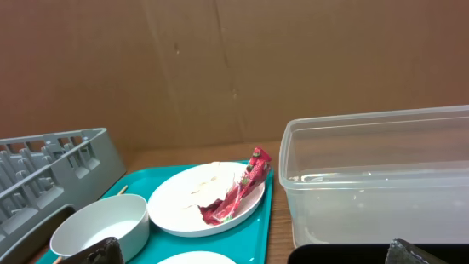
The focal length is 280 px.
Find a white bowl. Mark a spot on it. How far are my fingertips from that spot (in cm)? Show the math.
Where the fingertips would meet: pixel (252, 253), depth ~ 9.5 cm
White bowl: pixel (112, 217), depth ~ 41.8 cm
Ahead = object depth - fingertip depth = 41.8 - 9.5 = 32.3 cm
Right of the fingertips ~ -21.3 cm
Down from the fingertips ~ 6.5 cm
Total distance = sqrt(ahead**2 + right**2 + down**2) = sqrt(32.3**2 + (-21.3)**2 + 6.5**2) = 39.2 cm
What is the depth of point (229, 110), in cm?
62.6
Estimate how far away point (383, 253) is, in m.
0.267
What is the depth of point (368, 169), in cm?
45.4
